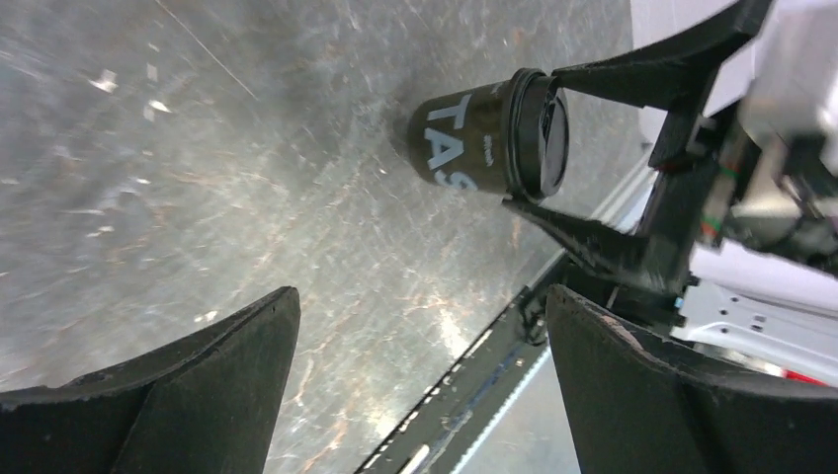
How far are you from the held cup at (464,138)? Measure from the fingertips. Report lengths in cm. My estimate: 16.3 cm.
